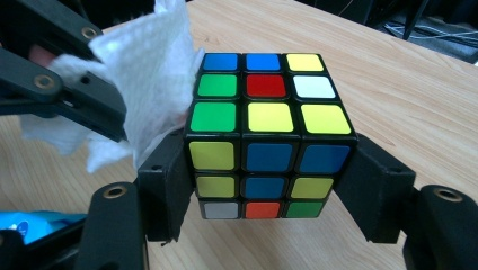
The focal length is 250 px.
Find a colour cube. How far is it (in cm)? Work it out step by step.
Position in the image: (271, 136)
Edges: (184, 136), (355, 136)
Size in pixels = 355 - 184 = 171 px
Real size ≈ 5.0 cm
Distance = focal length × real size / size in pixels = 250 × 5.0 / 171 = 7.3 cm
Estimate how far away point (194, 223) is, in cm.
17.5
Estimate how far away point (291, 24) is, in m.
0.38
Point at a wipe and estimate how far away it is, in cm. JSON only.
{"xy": [150, 59], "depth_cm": 8.2}
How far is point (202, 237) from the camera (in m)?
0.17
